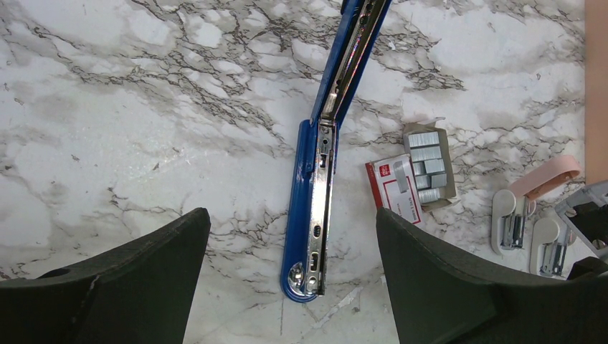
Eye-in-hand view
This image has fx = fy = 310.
Is the gripper's aim off the stapler seen at <307, 209> by no more than 0.037 metres? no
Forward distance along the gripper's pointing direction, fingertips to the stapler seen at <307, 209>? Reply in plain English. The stapler seen at <307, 209> lies ahead of the gripper tips, along the gripper axis, by 0.057 metres.
